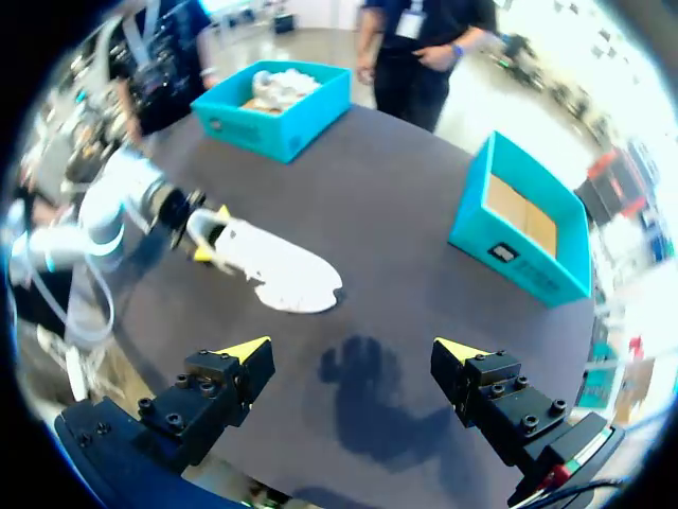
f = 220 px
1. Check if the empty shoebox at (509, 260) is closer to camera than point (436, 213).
Yes
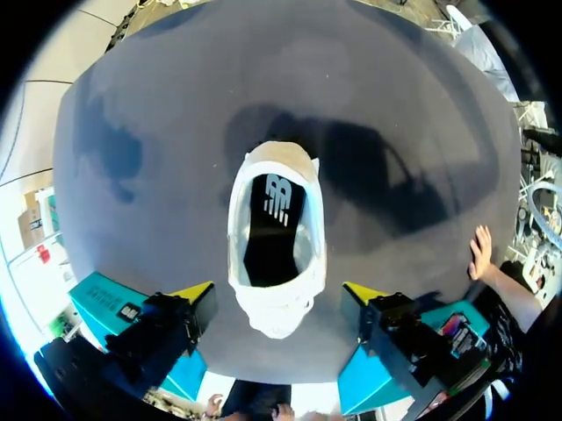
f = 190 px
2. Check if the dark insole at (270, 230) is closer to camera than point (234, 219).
No
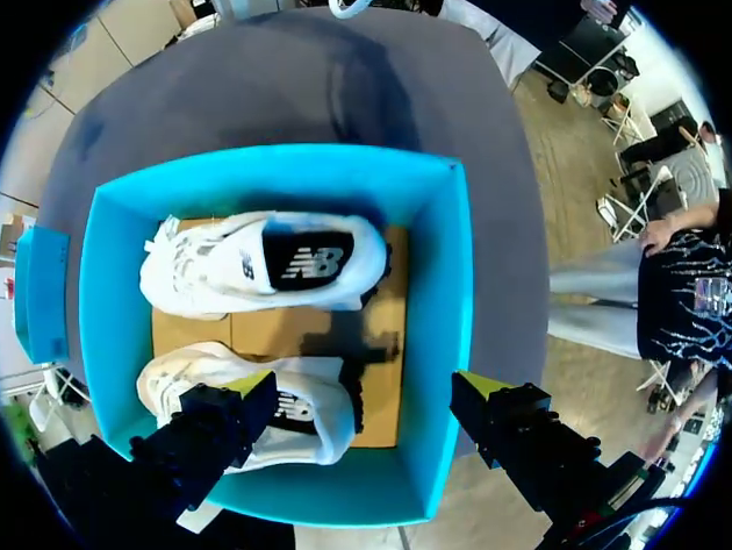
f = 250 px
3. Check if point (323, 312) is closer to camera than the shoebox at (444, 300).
No
